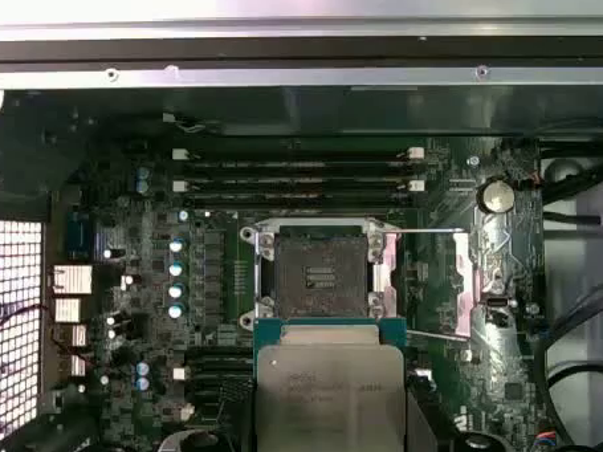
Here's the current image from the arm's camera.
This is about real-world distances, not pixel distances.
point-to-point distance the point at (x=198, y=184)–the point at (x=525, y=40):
215 millimeters
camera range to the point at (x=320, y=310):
336 millimeters
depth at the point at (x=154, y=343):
340 millimeters
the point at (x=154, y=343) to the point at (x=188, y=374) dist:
31 millimeters
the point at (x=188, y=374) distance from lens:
330 millimeters
